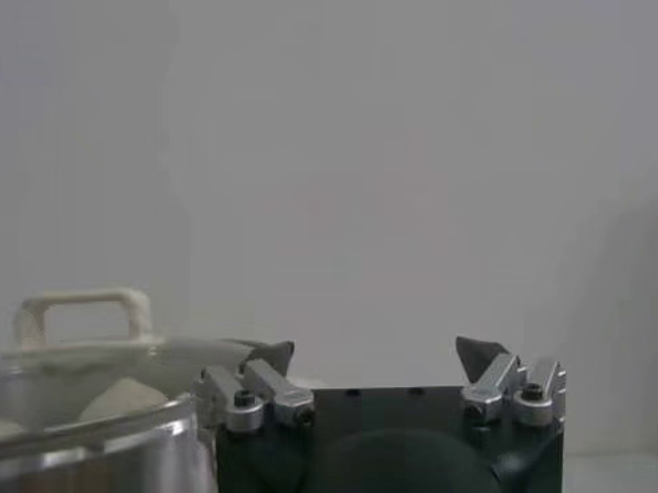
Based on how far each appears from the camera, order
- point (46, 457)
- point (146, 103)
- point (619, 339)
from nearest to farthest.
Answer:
point (46, 457), point (619, 339), point (146, 103)

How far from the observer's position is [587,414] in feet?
1.99

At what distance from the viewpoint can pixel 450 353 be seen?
2.075 feet

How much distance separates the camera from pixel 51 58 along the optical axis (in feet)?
2.31

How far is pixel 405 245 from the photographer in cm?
64.5

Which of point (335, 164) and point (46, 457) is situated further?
point (335, 164)

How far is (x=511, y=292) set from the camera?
24.65 inches

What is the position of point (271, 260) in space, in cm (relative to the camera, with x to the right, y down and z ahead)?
(-8.4, 2.1, 66.5)

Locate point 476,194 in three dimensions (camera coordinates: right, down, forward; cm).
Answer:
(21.7, -7.6, 63.5)

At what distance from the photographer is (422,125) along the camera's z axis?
64.5 centimetres

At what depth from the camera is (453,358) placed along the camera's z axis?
2.072 feet

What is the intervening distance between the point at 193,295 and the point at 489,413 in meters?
0.59

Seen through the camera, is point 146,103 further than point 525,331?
Yes

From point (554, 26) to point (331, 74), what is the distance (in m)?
0.34

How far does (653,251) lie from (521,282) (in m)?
0.20

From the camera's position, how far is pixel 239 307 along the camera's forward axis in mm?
669

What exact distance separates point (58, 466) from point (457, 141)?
0.59 m

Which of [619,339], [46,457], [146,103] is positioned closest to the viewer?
[46,457]

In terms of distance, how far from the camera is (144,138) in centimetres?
68.8

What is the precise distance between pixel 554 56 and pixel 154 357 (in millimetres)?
662

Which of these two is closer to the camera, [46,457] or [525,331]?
[46,457]

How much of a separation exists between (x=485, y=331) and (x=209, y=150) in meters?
0.49

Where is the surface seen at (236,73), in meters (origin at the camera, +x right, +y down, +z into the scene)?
(-0.137, -0.259, 0.676)
